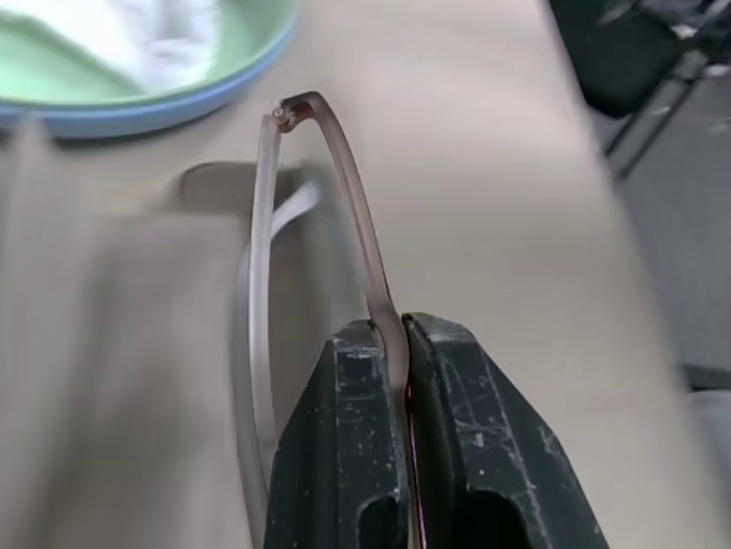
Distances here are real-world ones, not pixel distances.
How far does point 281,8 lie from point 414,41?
0.082 metres

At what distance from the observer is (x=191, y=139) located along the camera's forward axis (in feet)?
0.732

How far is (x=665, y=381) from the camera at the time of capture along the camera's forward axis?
22.1cm

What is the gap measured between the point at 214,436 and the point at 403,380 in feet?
0.304

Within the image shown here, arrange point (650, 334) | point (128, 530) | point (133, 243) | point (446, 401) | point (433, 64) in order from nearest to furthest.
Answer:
point (446, 401) → point (128, 530) → point (133, 243) → point (650, 334) → point (433, 64)

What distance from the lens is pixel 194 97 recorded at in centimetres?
21.7

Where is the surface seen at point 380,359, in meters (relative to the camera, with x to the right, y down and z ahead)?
(0.002, 0.012, 0.080)

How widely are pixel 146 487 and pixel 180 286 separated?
0.204ft

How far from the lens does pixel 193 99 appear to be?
21.6cm

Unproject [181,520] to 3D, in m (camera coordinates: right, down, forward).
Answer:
(-0.047, 0.063, 0.146)

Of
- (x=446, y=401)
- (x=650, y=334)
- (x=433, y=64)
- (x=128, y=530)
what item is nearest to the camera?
(x=446, y=401)

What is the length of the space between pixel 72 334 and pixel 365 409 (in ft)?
0.425

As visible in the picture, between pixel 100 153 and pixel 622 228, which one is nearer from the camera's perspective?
pixel 100 153

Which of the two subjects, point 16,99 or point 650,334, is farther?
point 650,334

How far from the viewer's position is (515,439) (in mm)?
67

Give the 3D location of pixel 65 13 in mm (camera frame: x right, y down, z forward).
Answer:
(-122, -106, 226)

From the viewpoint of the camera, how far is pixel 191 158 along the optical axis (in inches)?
8.55

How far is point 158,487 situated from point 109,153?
4.87 inches

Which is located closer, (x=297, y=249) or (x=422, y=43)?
(x=297, y=249)

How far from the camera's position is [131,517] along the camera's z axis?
0.473 feet

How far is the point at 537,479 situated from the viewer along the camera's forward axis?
0.063m

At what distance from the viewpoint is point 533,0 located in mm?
370
